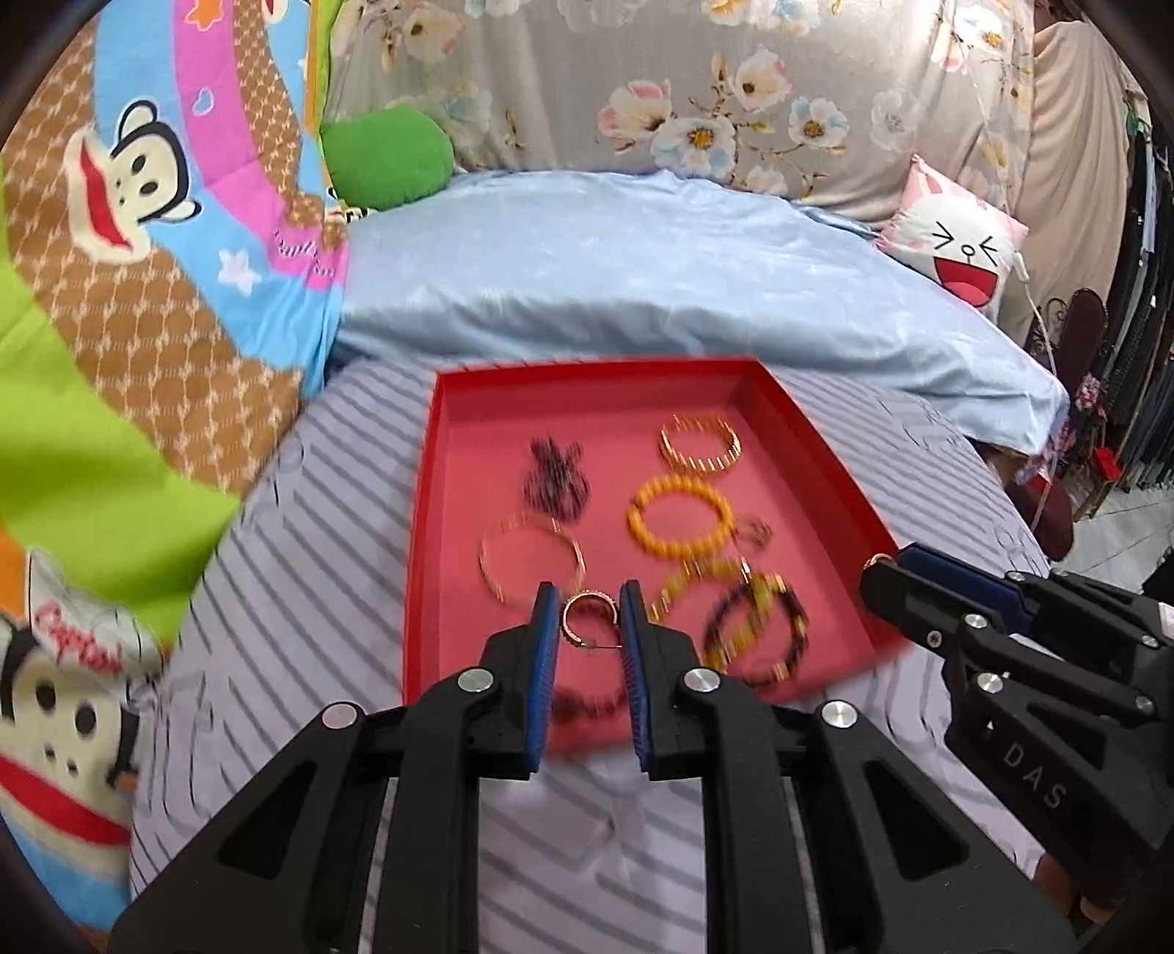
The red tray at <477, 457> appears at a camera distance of 30 cm.
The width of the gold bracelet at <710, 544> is 7 cm.
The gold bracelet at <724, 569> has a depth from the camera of 24 cm.
